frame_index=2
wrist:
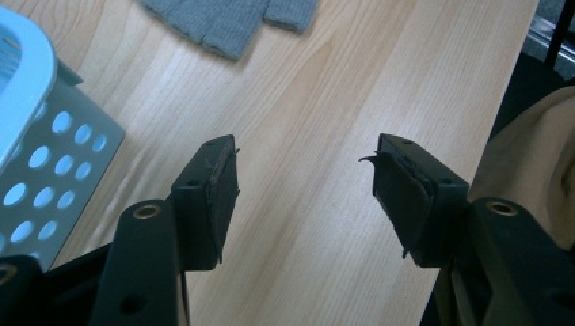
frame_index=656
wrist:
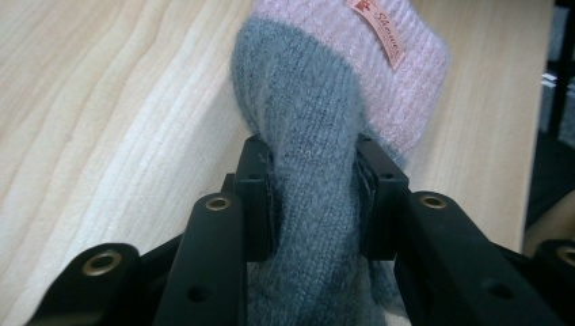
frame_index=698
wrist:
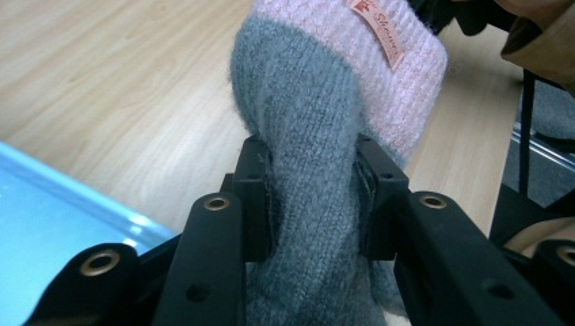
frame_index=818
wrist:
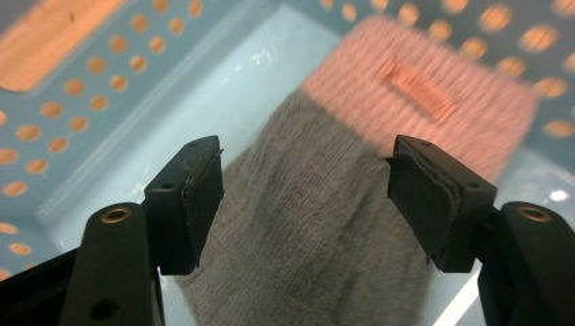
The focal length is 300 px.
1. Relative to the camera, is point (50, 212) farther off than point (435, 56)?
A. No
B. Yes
B. Yes
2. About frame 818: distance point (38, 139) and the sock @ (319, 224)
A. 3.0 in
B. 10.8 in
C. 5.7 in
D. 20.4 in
C. 5.7 in
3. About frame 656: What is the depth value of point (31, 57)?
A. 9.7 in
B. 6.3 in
B. 6.3 in
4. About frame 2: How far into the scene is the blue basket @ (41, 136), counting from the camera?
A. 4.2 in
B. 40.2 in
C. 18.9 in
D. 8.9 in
A. 4.2 in
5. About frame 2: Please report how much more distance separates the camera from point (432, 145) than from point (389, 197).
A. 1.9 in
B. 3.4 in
B. 3.4 in
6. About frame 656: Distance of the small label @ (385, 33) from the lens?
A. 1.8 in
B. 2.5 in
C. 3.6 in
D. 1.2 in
C. 3.6 in
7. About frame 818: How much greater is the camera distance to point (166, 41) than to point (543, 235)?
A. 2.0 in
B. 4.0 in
B. 4.0 in
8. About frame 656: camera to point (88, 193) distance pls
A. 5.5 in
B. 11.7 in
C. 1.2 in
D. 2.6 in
A. 5.5 in
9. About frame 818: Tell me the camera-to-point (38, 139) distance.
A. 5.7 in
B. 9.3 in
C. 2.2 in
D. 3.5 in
A. 5.7 in
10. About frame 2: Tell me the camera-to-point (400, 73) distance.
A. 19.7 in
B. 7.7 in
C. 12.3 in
B. 7.7 in
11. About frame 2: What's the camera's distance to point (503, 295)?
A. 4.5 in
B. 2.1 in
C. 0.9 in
B. 2.1 in
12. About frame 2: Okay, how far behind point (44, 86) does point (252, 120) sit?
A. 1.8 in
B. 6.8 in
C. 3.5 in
C. 3.5 in
